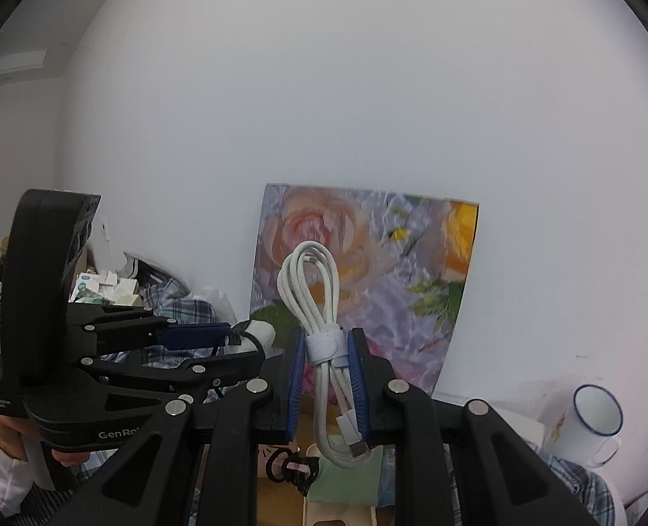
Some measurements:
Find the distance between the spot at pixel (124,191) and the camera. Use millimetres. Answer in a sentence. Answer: The spot at pixel (124,191) appears at a camera distance of 634 millimetres.
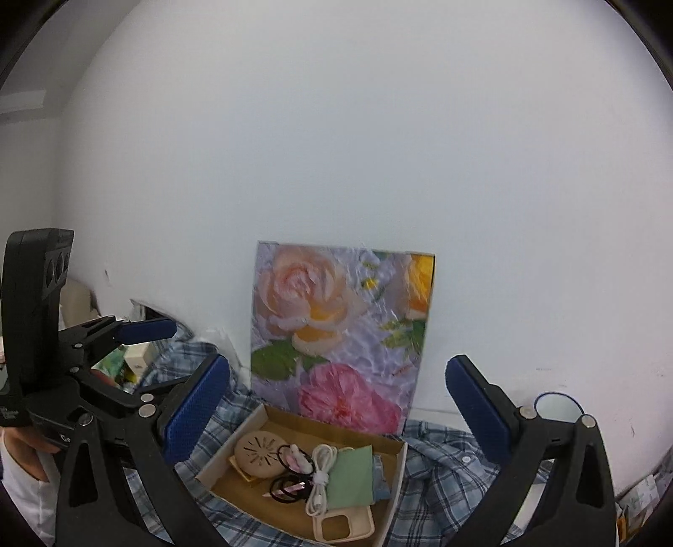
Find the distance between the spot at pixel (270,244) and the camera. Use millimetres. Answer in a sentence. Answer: The spot at pixel (270,244) appears at a camera distance of 434 millimetres.
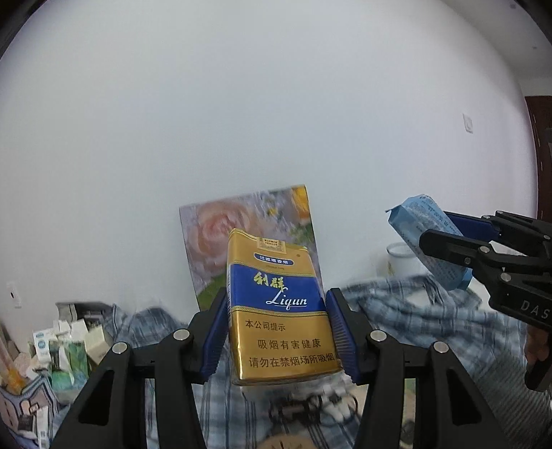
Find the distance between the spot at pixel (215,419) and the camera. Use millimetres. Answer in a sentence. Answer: The spot at pixel (215,419) appears at a camera distance of 227 millimetres.
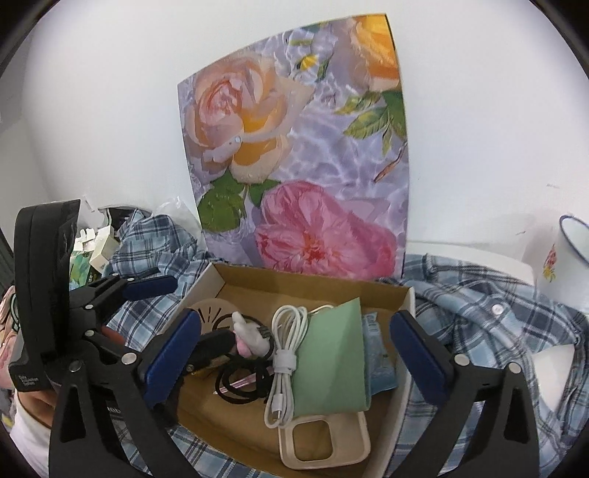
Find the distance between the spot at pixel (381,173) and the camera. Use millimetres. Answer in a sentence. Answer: The spot at pixel (381,173) appears at a camera distance of 194 millimetres.
